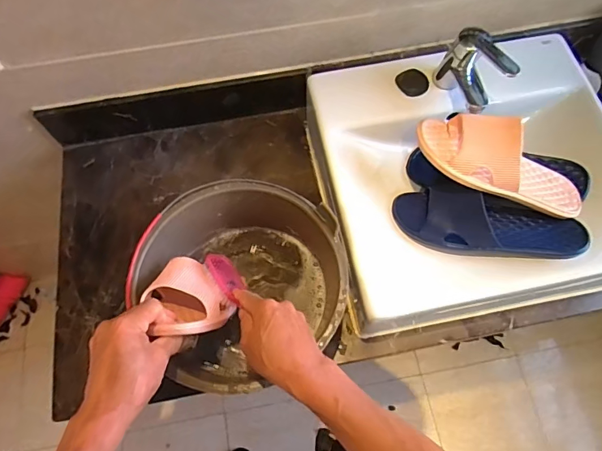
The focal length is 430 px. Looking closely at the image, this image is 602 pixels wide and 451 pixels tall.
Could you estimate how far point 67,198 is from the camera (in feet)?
2.716

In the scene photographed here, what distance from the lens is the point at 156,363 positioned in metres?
0.446

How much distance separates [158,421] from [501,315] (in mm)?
1027

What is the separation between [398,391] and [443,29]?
0.973 meters

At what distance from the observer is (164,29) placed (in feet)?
2.193

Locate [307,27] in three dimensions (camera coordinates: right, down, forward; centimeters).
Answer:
(1.0, -31.8, 69.7)

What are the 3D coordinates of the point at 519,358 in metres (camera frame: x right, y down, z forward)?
(0.635, 0.387, 1.260)

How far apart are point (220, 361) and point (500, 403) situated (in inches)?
38.97

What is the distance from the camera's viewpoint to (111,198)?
2.672 feet

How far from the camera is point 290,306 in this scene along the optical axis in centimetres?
50.4

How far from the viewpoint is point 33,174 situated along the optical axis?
1.442 m

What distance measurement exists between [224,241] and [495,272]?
0.439 meters

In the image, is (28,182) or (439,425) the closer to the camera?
(439,425)

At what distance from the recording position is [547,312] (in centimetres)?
70.3

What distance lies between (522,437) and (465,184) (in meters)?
0.947

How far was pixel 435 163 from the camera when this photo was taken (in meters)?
0.610

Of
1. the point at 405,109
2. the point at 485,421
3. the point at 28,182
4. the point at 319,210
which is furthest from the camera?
the point at 28,182

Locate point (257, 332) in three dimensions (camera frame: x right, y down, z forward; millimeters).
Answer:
(-47, 115, 469)

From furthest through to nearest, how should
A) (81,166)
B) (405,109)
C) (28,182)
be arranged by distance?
1. (28,182)
2. (81,166)
3. (405,109)

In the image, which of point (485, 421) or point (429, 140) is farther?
point (485, 421)

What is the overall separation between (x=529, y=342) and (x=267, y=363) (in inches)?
42.27

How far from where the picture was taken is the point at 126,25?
64.9 centimetres

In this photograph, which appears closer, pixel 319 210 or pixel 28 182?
pixel 319 210
